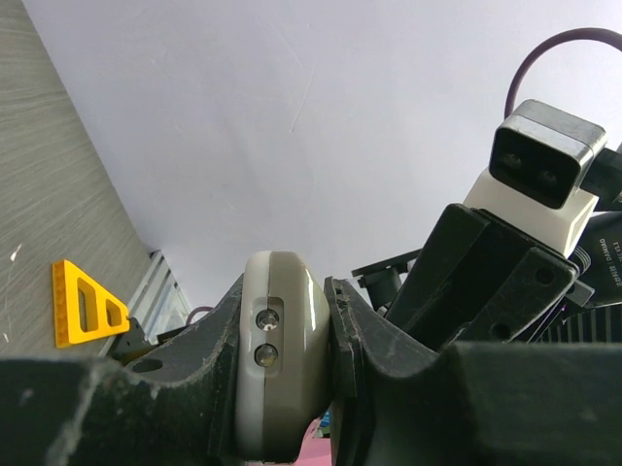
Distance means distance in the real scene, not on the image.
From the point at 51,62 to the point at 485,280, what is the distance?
26.78 inches

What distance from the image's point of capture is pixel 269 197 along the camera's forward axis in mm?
764

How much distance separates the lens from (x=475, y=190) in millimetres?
232

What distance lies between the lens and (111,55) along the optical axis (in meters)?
0.65

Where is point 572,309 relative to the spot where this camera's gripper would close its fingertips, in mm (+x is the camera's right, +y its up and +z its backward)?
(163, -27, -103)

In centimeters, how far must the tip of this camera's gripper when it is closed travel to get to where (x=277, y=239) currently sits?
64.9

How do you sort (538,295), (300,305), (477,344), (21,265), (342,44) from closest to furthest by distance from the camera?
(477,344)
(300,305)
(538,295)
(21,265)
(342,44)

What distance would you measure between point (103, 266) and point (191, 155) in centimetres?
24.7

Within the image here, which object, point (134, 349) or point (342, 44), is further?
point (342, 44)

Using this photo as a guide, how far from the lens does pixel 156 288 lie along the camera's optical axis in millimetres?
719

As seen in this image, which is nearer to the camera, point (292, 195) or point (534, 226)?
point (534, 226)

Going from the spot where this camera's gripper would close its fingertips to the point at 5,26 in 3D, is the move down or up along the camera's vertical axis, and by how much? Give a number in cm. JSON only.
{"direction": "up", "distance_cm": 28.2}

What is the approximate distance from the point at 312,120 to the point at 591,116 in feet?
1.70

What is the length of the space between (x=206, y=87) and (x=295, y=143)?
0.570 ft

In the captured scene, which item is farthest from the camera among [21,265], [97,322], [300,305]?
[97,322]

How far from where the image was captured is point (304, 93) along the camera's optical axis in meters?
0.71

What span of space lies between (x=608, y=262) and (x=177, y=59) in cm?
64.0

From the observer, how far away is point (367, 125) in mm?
738

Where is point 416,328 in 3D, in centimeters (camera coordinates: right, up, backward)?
(5.3, -4.9, -21.4)

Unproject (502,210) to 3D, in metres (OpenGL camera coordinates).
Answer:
(0.100, 0.012, -0.220)

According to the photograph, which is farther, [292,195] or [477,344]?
[292,195]

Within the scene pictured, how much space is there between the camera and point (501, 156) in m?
0.21

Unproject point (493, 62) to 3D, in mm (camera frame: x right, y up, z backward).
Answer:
(314, 294, -723)

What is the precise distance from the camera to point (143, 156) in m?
0.71

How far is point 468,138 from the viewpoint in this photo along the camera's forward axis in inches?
30.17

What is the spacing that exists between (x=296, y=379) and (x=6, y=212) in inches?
17.95

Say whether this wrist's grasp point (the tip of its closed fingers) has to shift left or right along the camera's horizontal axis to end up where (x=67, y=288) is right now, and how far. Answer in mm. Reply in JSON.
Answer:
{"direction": "left", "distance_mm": 262}
